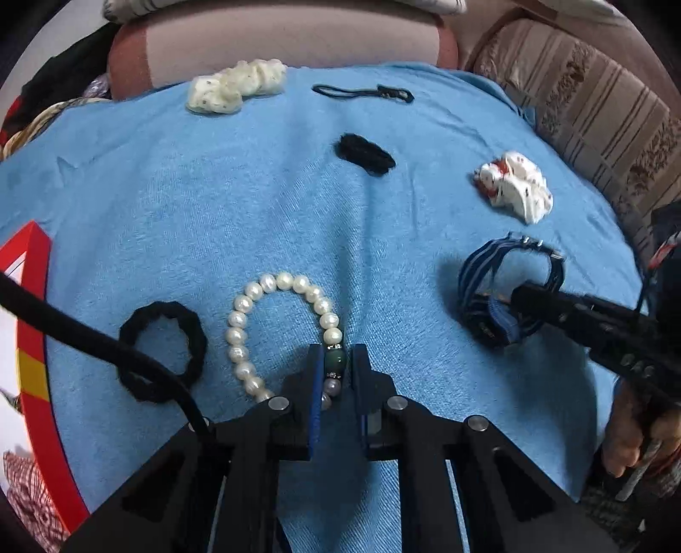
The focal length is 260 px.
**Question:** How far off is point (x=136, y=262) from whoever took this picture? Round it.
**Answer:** Around 13 centimetres.

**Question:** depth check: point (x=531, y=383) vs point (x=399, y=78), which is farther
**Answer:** Point (x=399, y=78) is the more distant one.

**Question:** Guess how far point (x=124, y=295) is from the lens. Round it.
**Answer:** Looks like 12 centimetres.

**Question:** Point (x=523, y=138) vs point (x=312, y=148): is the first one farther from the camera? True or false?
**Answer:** true

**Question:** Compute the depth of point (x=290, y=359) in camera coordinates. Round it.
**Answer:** I'd estimate 12 centimetres.

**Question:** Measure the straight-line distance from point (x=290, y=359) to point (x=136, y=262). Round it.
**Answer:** Around 12 centimetres, point to point.

